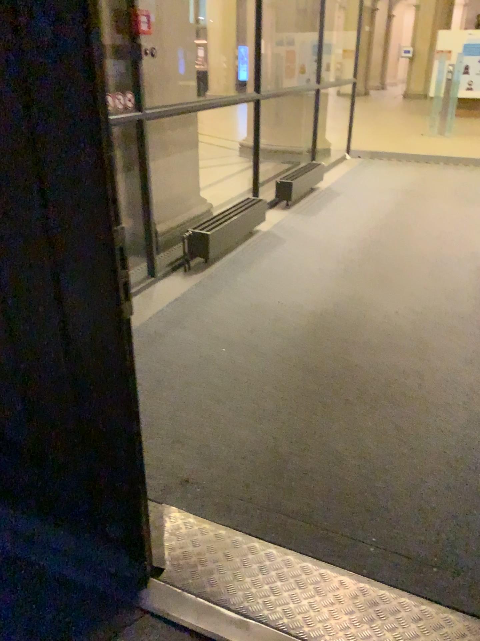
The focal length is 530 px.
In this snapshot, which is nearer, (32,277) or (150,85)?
(32,277)

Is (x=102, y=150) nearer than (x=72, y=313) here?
Yes

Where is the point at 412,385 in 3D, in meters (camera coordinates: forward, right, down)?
(2.65, 0.87, 0.36)

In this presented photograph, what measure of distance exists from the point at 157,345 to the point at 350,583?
66.9 inches

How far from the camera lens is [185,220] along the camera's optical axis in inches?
181

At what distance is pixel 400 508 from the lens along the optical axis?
1929 millimetres

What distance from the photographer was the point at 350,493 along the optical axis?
200 cm

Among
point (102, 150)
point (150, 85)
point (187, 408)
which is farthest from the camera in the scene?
point (150, 85)

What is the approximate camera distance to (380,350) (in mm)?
2953

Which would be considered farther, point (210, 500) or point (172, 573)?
point (210, 500)

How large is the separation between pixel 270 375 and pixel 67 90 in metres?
1.94

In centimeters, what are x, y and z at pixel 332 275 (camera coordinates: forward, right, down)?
(394, 69, -28)

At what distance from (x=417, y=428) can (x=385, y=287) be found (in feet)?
5.13

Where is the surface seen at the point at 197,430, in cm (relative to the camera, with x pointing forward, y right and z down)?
(233, -18, 51)

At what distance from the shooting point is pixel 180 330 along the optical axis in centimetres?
315

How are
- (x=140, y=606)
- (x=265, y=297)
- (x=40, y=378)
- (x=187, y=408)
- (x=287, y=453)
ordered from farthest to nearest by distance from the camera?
1. (x=265, y=297)
2. (x=187, y=408)
3. (x=287, y=453)
4. (x=140, y=606)
5. (x=40, y=378)

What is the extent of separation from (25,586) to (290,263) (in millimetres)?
3044

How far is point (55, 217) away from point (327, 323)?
7.61 feet

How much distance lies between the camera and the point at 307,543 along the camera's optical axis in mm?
1777

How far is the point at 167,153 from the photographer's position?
4504 millimetres

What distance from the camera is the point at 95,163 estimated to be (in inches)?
41.7

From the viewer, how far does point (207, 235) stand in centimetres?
422

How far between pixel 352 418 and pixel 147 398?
0.97 m
